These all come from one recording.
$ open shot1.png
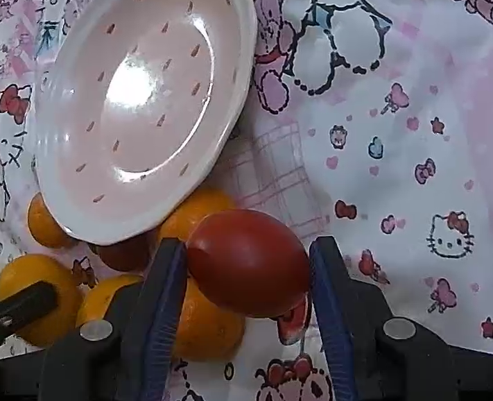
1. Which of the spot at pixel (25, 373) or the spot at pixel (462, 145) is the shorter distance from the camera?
the spot at pixel (25, 373)
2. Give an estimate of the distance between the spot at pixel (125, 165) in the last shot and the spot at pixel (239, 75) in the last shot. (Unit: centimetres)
11.0 cm
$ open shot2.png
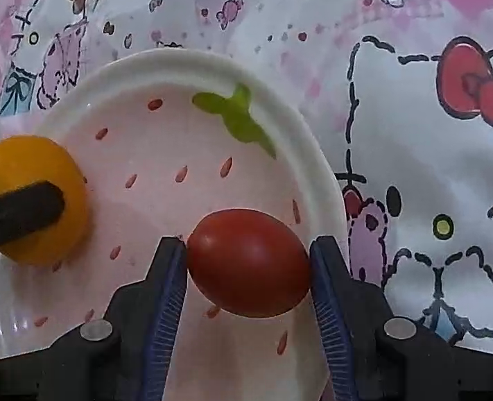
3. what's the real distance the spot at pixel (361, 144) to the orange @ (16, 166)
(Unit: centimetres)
15.1 cm
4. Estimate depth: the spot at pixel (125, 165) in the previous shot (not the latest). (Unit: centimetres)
27.1 cm
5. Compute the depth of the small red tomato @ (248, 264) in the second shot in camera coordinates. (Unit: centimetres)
11.9 cm
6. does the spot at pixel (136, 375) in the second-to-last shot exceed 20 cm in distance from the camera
no
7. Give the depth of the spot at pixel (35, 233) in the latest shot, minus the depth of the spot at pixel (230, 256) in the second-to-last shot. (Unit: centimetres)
5.3 cm
